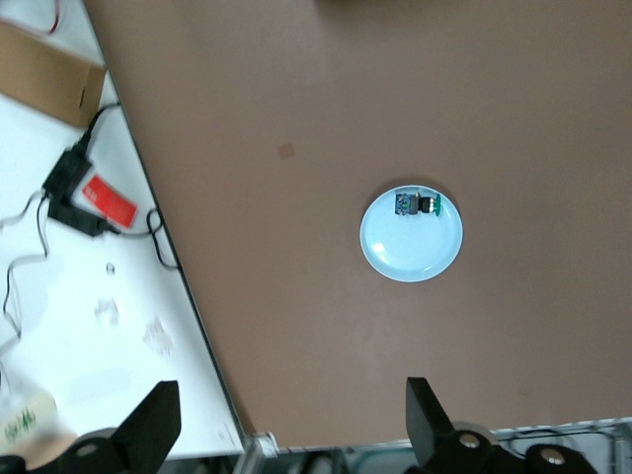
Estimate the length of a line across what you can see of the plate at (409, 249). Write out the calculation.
Physical size ≈ 18.1 cm
Edges: (360, 233), (461, 233)
Size in pixels = 461 - 360 = 101 px
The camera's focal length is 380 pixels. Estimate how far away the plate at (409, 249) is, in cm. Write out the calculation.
Depth = focal length · physical size / size in pixels = 380 · 18.1 / 101 = 68.1 cm
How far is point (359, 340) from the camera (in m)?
0.80
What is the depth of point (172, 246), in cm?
79.2
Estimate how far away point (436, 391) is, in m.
0.81
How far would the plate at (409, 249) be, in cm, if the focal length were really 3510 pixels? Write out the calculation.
Depth = focal length · physical size / size in pixels = 3510 · 18.1 / 101 = 629.0 cm
